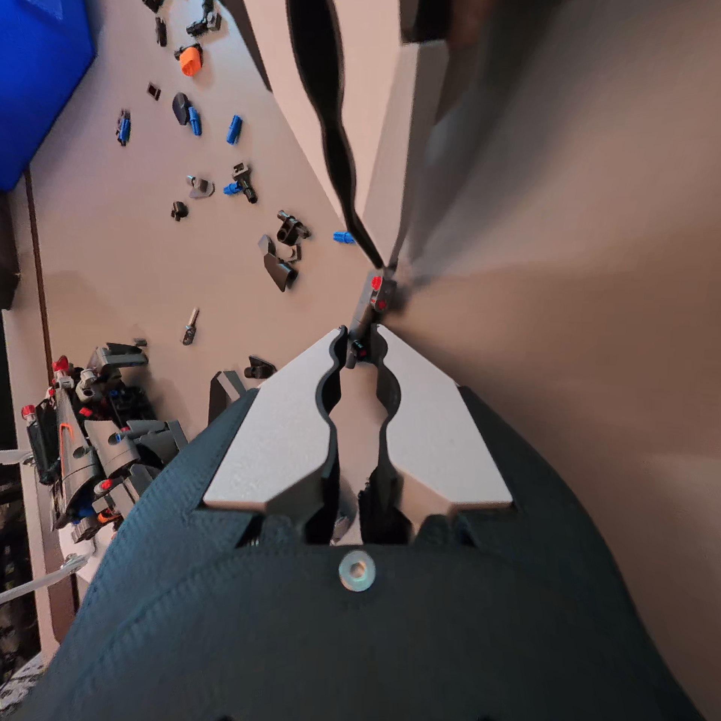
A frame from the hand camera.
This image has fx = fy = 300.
The range from the camera to the point at 178,280 is 23.3 cm.
The point at 680,232 sits 9.8 cm from the camera.
The distance from the camera to the point at 622,433 is 10.9 cm.
As the crow flies, the point at 289,576 to the point at 680,232 is 14.7 cm.
Measured from the camera, the point at 45,477 is 21.9 cm away.
Comparing the point at 289,576 and the point at 583,368, the smaller distance from the camera belongs to the point at 289,576.
The point at 706,619 has a depth from the camera of 10.1 cm.
The real-world distance between the point at 706,619 and the point at 583,368 is approximately 9.0 cm.
